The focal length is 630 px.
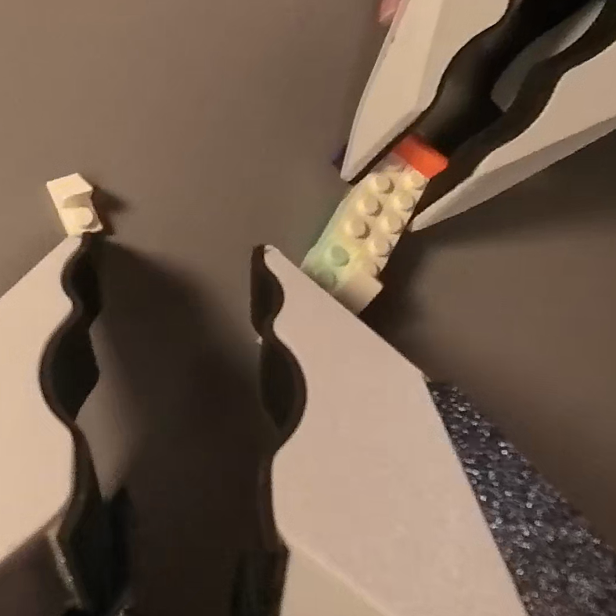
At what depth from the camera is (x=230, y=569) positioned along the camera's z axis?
0.478 ft

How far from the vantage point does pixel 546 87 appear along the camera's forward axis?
0.170 metres

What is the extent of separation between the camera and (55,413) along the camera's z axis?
8.2 cm

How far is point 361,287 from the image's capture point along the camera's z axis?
16.6 centimetres

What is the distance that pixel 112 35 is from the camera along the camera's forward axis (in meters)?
0.163

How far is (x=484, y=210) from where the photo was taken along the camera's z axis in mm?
210

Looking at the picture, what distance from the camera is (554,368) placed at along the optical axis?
0.208m

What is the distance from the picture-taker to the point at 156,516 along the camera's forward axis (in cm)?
14.0

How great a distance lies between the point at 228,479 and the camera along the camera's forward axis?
0.494ft

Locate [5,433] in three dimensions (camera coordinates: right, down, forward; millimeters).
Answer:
(-41, 17, 77)
